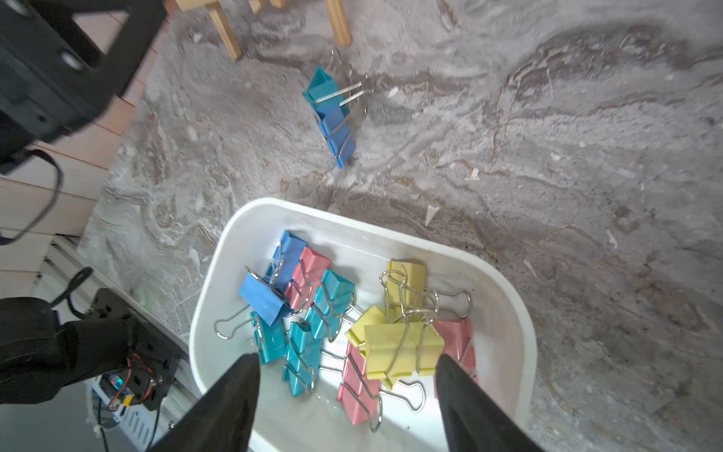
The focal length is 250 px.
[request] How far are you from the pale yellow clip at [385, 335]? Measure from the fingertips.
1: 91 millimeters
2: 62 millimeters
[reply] 1
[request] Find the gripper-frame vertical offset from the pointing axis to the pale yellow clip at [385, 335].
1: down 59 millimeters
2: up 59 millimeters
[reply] 1
